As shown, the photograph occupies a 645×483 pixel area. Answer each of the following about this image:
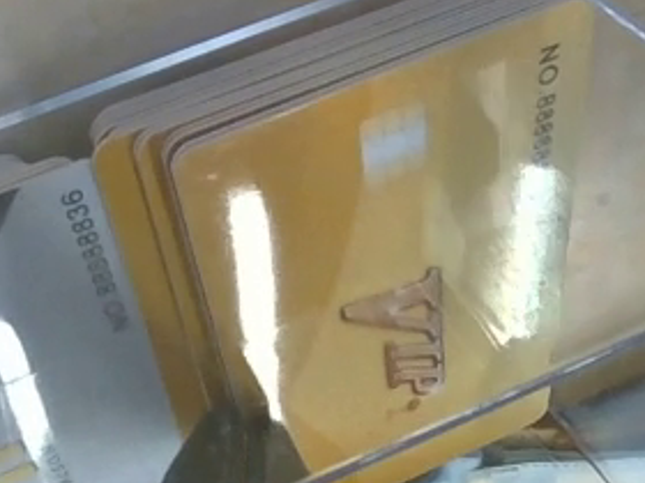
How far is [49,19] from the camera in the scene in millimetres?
112

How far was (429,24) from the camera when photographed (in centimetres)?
13.1

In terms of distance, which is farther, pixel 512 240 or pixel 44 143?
pixel 512 240

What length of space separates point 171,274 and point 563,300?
0.09 meters

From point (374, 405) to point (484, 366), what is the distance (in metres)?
0.02

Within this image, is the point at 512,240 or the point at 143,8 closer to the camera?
the point at 143,8

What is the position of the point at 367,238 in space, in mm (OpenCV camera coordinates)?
(6, 0, 139)

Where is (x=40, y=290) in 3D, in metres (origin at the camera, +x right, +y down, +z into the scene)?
(-0.036, 0.006, 0.124)

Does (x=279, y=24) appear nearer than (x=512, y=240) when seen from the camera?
Yes

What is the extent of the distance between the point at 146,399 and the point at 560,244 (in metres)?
0.08

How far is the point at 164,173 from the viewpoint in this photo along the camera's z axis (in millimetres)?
121

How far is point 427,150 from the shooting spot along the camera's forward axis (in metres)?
0.14

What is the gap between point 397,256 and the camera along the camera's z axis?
144mm

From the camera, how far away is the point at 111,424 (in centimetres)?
13.9

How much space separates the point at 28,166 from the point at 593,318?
12.1 centimetres

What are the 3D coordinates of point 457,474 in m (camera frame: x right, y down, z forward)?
(0.027, 0.047, 0.200)

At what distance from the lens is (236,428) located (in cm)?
13.5

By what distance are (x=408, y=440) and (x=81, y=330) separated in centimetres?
6.4

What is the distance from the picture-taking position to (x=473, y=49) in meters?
0.13

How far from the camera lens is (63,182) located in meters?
0.12

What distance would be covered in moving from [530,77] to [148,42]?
0.05 m
